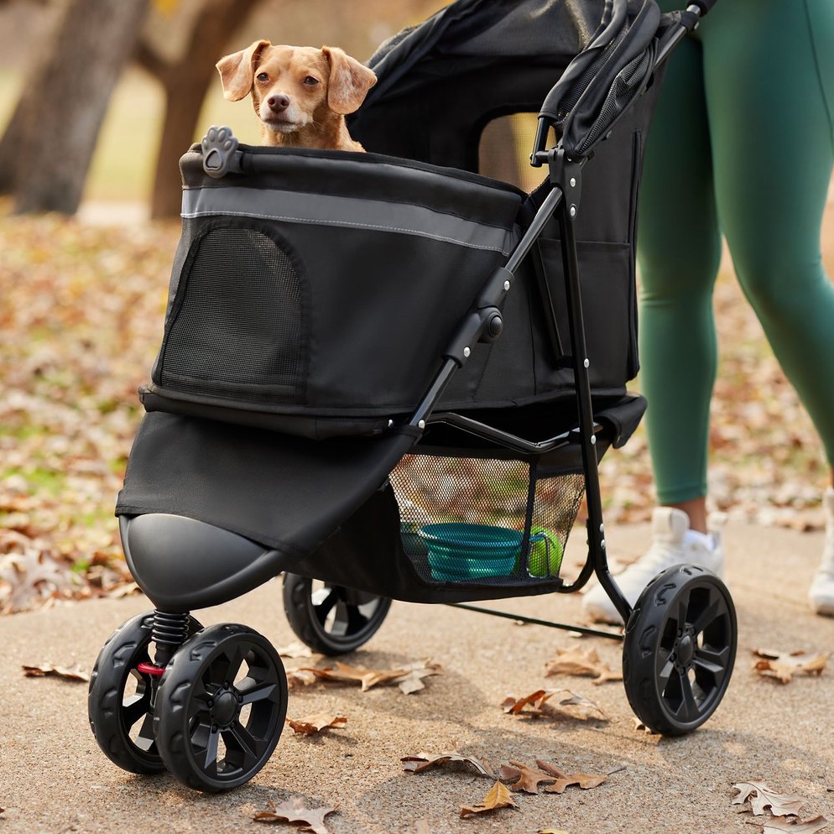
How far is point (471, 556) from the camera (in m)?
2.719
